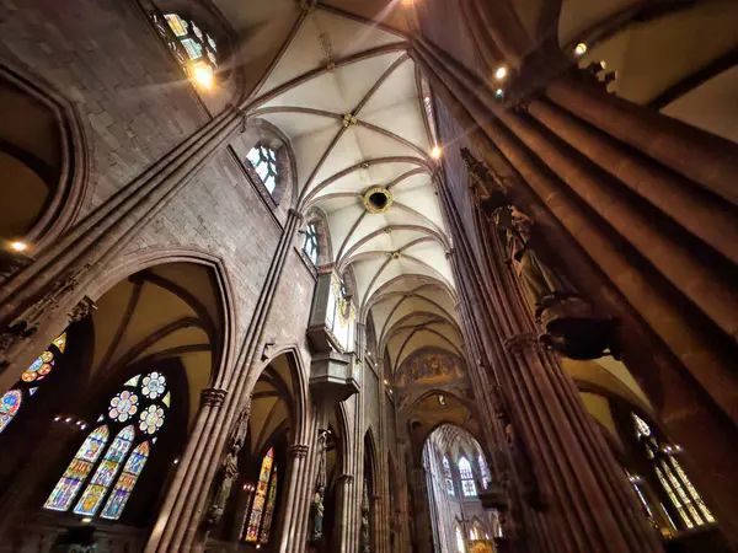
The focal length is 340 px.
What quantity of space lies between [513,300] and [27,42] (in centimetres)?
736

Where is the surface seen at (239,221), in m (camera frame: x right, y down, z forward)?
(-2.97, -1.25, 7.70)

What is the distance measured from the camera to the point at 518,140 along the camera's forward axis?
10.2ft

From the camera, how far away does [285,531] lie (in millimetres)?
7125

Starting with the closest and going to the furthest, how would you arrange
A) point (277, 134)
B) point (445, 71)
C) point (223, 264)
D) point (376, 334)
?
point (445, 71) < point (223, 264) < point (277, 134) < point (376, 334)

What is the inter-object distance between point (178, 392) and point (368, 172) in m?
10.2

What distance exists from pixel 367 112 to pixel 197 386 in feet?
35.7

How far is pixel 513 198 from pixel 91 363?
438 inches

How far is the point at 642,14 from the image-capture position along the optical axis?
3504 mm

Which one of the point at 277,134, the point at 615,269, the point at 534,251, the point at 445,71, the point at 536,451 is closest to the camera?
the point at 615,269

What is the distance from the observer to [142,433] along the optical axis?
10188 mm

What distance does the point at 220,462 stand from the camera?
5836mm

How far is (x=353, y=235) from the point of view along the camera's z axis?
45.2ft

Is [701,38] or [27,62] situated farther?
[27,62]

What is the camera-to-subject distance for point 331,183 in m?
12.1

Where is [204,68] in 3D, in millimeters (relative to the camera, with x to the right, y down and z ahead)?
(-3741, -4750, 7676)

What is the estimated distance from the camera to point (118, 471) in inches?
370

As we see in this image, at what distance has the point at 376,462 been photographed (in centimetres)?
1341

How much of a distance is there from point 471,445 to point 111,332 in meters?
28.4

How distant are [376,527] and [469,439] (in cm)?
1961

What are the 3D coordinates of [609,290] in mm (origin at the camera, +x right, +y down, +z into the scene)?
(1412, 83, 1979)

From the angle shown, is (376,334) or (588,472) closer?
(588,472)

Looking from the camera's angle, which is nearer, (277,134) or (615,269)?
(615,269)
